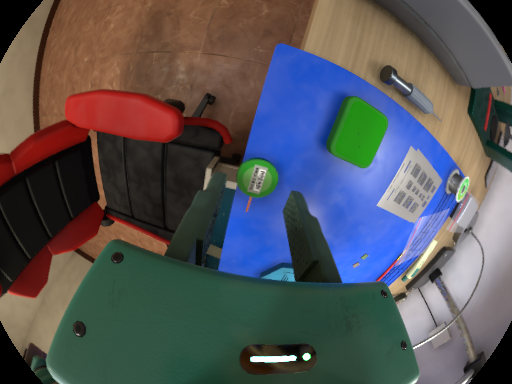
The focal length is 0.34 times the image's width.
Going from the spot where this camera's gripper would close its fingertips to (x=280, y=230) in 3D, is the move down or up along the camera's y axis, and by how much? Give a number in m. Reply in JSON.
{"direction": "down", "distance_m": 0.046}

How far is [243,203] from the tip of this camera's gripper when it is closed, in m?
0.030

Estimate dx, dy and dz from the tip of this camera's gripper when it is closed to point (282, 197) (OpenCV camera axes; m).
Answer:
(0.025, 0.009, 0.019)

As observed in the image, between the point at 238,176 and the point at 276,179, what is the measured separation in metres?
0.033

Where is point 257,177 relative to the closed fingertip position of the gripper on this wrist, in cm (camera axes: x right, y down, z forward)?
(0.1, -0.9, 0.1)

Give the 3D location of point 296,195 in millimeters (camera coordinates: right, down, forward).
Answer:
(31, 3, 129)

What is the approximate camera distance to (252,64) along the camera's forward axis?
2.224 feet

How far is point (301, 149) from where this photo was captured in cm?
14.1

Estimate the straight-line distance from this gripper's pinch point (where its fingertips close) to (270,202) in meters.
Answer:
0.029

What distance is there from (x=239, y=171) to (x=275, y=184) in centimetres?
3.3

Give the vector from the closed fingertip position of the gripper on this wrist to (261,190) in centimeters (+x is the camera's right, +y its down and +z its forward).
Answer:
(0.4, 0.2, 0.7)

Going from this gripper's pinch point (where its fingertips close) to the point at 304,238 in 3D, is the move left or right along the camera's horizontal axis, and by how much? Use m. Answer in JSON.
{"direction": "right", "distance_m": 0.026}

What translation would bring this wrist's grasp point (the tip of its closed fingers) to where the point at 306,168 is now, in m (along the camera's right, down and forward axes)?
(0.045, -0.018, 0.004)

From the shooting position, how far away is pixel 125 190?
1.629 ft

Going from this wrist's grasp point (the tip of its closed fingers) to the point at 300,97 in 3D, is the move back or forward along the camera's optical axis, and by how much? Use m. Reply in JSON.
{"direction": "back", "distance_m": 0.027}

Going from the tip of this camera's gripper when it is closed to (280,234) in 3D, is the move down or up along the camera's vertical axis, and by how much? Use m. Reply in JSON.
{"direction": "down", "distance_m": 0.051}

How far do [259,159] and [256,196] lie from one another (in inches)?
1.38

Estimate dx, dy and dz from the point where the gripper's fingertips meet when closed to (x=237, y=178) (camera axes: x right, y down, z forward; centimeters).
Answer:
(-1.7, -0.8, 0.2)

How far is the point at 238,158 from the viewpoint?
87.8cm

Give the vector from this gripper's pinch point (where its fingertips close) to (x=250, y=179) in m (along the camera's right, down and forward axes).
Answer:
(-0.005, -0.007, 0.002)
